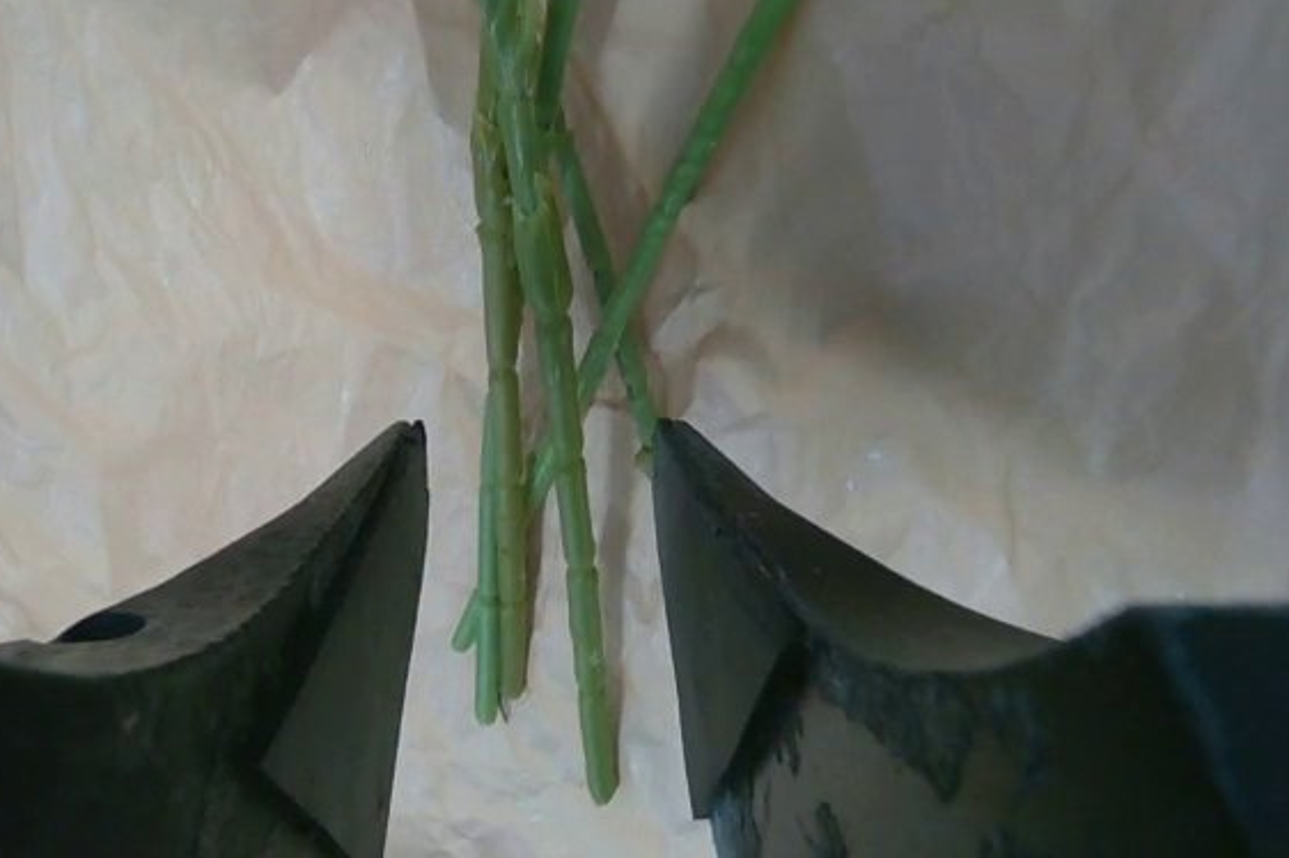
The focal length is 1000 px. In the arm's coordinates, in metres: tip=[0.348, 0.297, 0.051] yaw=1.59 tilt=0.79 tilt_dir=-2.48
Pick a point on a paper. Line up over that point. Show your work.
Paper: at (17, 14)
Where the gripper would land: (652, 369)
Offset right in the picture ~ -0.173 m
Offset up in the picture ~ 0.066 m
Picture right, in the arm's axes = (cos(yaw), sin(yaw)) = (cos(1.59), sin(1.59)) = (-0.019, 1.000)
Picture up, in the arm's axes = (-sin(yaw), cos(yaw)) = (-1.000, -0.019)
Move = offset right * picture right + offset up * picture up = -0.173 * (-0.019, 1.000) + 0.066 * (-1.000, -0.019) = (-0.063, -0.174) m
Goal = tip + move = (0.348, 0.297) + (-0.063, -0.174) = (0.285, 0.123) m
Distance to move = sqrt((-0.063)**2 + (-0.174)**2) = 0.185 m
Lined up to begin with (within 0.02 m)? 0.185 >= 0.02, so no
